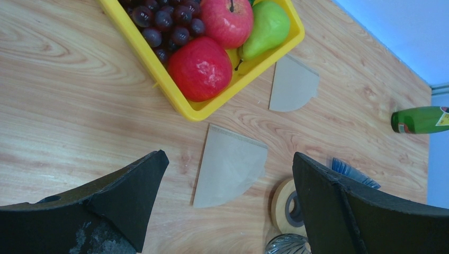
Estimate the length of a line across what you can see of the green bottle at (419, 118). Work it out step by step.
Actual size ≈ 6.4 cm
Edge pixels: (419, 107), (419, 133)
Apparent size = 133 − 107 = 26 px
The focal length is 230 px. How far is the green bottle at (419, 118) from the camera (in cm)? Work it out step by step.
Depth = focal length × actual size / apparent size = 230 × 6.4 / 26 = 56.6 cm
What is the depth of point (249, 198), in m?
0.363
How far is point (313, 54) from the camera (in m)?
0.463
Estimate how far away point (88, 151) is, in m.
0.256
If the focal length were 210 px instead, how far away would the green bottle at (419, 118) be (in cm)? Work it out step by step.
Depth = focal length × actual size / apparent size = 210 × 6.4 / 26 = 51.7 cm
